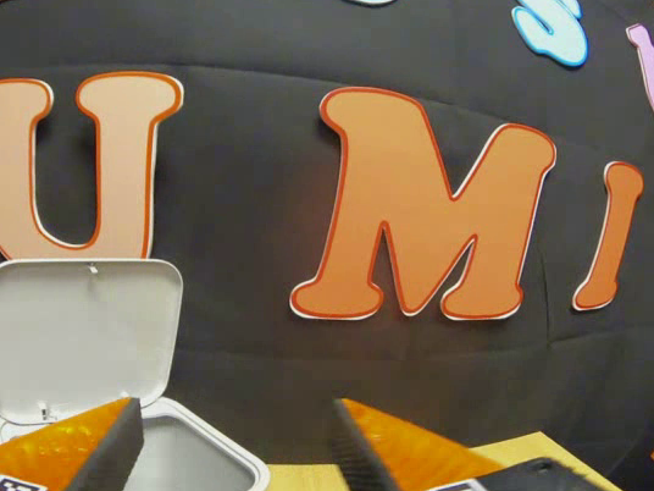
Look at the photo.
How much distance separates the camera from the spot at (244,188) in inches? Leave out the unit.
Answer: 17
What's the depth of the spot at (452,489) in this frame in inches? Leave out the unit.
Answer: 3
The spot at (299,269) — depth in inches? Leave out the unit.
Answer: 19
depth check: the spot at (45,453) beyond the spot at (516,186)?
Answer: nope
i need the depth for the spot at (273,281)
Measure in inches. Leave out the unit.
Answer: 18
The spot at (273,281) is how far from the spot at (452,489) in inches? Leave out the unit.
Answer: 16
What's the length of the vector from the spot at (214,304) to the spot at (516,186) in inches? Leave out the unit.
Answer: 17
